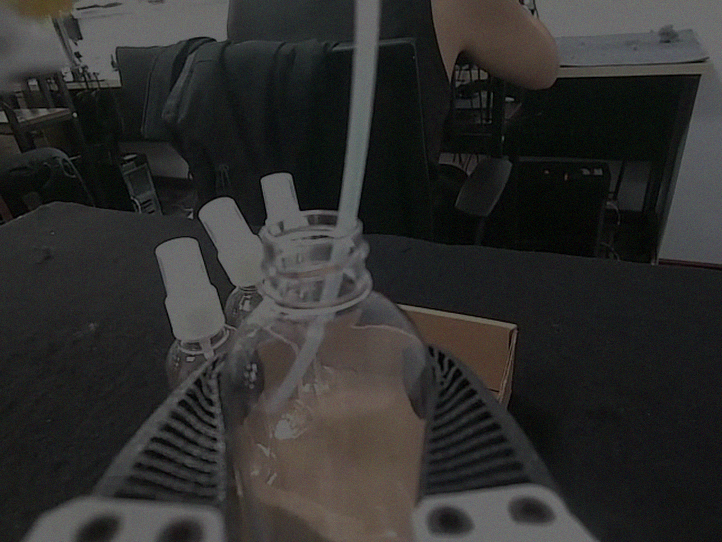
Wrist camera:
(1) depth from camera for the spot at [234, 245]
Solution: 25.7 cm.
